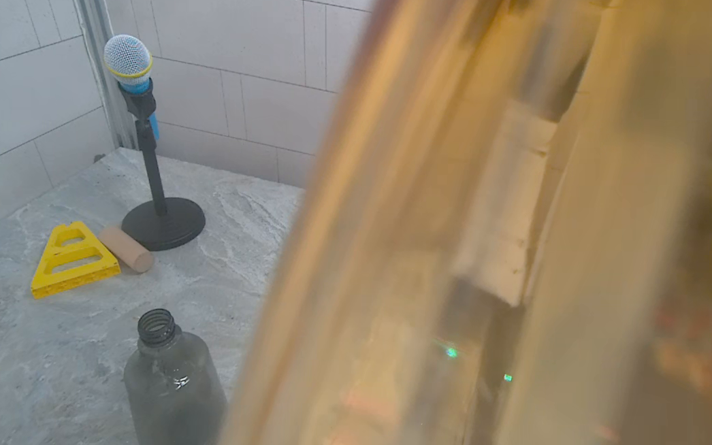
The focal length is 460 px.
How far away from the viewer does the surface at (61,156) sit? Round it. Write numbers in words. Eighty-five centimetres
Guess how far the surface at (27,407) is from the lens. Round it. Write numbers in words. Fifty-three centimetres
How far from the camera would you say the surface at (204,221) is? Round it. Write numbers in words. Seventy-five centimetres
Distance of the surface at (290,112) relative to the surface at (61,156)? Round it. Write numbers in words. Thirty-eight centimetres
what is distance of the surface at (290,112) to the camera
Round it. Write numbers in words. Eighty-one centimetres
How long would a straight line from the surface at (119,279) to the surface at (129,378) be? Round it. Write numbers in words. Twenty-five centimetres
Please estimate how far the surface at (27,407) lies from the surface at (146,37). Round it. Write numbers in words. Fifty-six centimetres
does the surface at (129,378) exceed 100 centimetres in distance from the camera Nope
